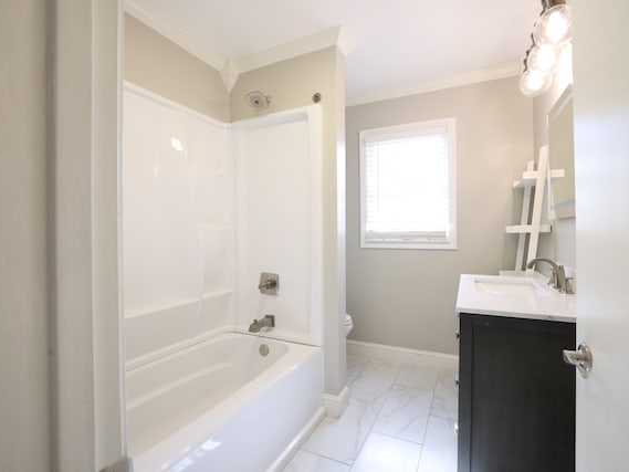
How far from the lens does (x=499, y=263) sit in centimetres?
215

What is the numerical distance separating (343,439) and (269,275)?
111 cm

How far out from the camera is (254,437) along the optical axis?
124 centimetres

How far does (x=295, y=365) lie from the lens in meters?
1.56

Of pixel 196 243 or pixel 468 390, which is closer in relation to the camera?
pixel 468 390

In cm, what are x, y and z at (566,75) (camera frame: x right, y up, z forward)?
(134, 85, 140)

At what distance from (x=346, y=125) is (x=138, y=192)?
1.92m

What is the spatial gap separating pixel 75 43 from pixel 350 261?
2.52 m

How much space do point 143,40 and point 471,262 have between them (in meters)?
2.75

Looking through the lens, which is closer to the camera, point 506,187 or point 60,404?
point 60,404

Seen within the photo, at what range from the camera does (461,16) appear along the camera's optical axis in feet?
5.36

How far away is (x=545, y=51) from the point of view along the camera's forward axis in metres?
1.39

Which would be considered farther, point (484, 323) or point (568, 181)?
point (568, 181)

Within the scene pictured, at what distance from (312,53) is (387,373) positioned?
251 centimetres

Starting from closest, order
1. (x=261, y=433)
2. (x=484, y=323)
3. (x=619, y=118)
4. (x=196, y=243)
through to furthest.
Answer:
(x=619, y=118) → (x=484, y=323) → (x=261, y=433) → (x=196, y=243)

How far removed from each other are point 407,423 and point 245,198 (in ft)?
6.16

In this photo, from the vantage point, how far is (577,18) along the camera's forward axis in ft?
2.21

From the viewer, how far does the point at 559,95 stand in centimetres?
148

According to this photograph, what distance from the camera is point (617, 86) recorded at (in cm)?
51

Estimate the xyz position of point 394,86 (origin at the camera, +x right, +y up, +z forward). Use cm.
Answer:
(72, 133, 243)

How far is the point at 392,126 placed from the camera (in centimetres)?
251

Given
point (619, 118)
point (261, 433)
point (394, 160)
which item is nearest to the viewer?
point (619, 118)

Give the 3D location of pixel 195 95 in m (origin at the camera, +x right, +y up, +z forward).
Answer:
(-0.82, 0.98, 1.99)
